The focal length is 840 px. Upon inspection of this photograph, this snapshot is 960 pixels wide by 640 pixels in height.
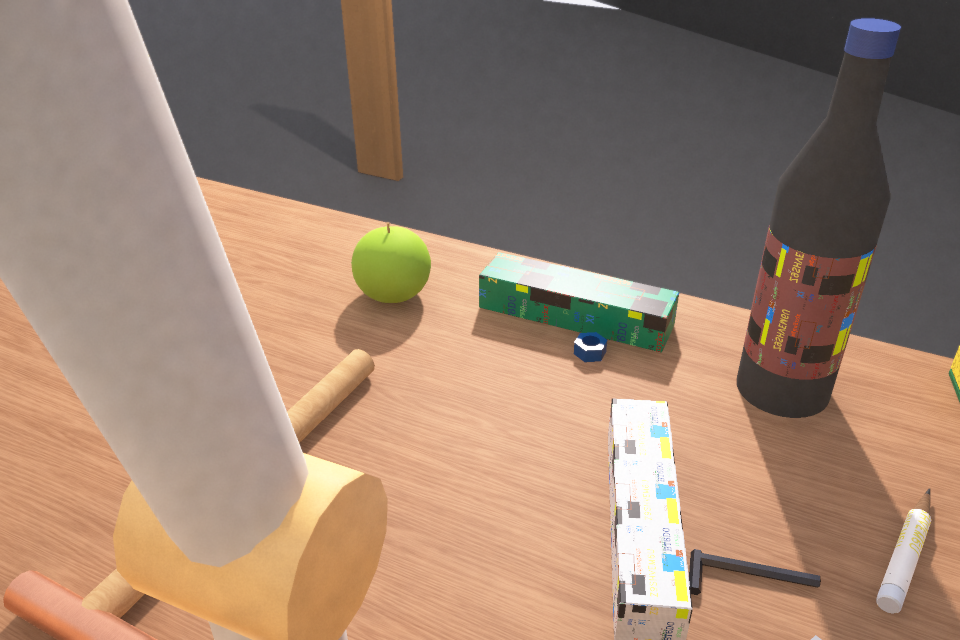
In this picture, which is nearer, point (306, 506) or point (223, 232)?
point (306, 506)

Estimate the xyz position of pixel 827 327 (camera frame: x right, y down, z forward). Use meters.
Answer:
(0.260, 0.006, 0.629)

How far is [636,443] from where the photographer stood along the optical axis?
1.969ft

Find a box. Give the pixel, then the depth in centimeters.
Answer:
[646,525], 53.9 centimeters

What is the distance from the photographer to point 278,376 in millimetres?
730

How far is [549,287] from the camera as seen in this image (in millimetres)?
772

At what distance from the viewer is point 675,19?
475.1cm

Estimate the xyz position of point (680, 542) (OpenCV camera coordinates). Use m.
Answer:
(0.126, 0.139, 0.527)

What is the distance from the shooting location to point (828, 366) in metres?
0.654

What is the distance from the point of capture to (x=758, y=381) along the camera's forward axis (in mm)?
679

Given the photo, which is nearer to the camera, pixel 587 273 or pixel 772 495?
pixel 772 495

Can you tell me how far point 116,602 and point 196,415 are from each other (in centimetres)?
32.7

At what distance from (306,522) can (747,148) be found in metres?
3.362

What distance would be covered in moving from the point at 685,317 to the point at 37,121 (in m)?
0.680

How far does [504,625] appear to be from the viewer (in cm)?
52.6

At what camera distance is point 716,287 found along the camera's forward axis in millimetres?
2545

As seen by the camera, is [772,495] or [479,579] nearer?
[479,579]

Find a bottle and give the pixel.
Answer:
(821,240)

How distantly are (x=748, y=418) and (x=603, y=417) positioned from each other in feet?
0.384
